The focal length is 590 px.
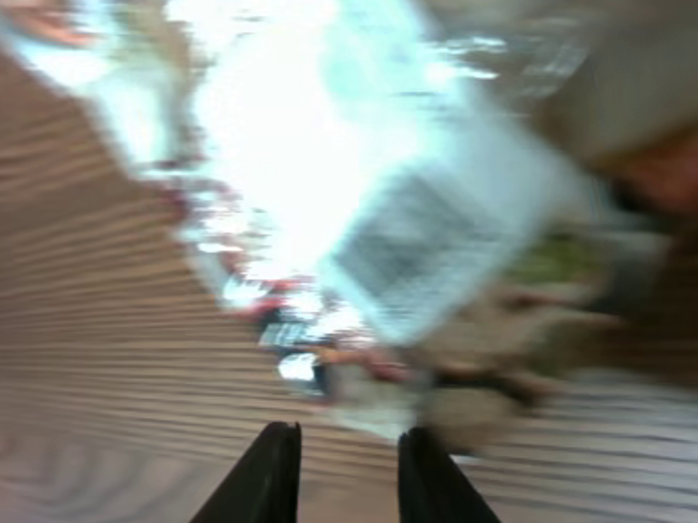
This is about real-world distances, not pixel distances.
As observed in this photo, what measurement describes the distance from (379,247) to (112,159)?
0.352ft

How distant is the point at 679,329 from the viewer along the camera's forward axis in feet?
0.31

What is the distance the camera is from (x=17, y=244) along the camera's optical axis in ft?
0.67

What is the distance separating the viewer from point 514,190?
0.08 meters

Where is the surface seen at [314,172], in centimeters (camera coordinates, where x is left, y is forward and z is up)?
(0.5, 8.5, 1.3)

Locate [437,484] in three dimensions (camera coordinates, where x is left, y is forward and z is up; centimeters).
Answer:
(-1.1, 7.2, -2.7)

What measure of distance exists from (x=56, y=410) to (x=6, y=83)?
12.2cm

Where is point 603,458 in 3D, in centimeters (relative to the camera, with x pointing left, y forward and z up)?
(-4.8, 11.0, -3.7)

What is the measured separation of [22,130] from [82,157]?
29 mm

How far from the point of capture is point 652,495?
0.351ft

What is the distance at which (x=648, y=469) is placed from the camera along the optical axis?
0.347ft

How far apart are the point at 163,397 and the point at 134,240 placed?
5.1cm

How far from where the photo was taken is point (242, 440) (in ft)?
0.55

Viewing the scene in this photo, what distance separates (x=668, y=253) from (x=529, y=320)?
0.094 feet

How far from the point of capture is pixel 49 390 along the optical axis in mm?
224

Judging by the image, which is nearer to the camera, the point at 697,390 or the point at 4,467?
the point at 697,390

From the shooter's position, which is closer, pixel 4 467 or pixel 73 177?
pixel 73 177

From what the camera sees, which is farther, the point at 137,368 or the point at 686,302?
the point at 137,368

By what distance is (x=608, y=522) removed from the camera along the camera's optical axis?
0.371 feet

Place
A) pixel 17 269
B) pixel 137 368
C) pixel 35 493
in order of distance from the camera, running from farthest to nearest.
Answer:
pixel 35 493 → pixel 17 269 → pixel 137 368

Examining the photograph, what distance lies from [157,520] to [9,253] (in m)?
0.11

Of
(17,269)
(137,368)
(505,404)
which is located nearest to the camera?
(505,404)

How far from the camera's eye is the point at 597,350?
0.10 meters
